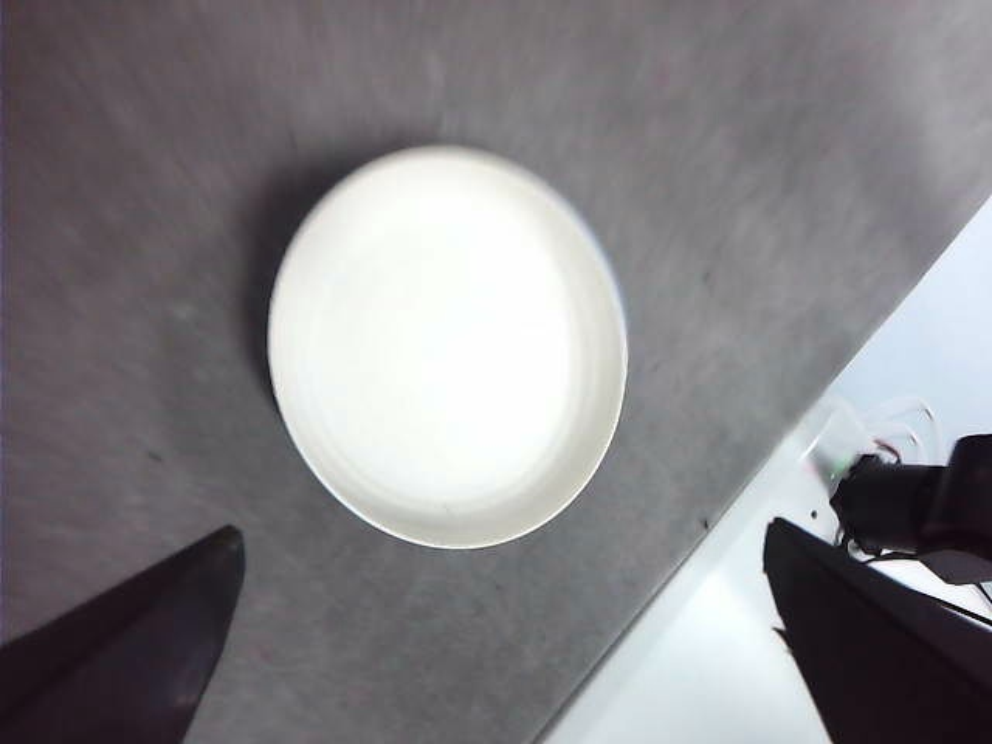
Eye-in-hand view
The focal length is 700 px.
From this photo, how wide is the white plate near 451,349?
Approximately 20.2 centimeters.
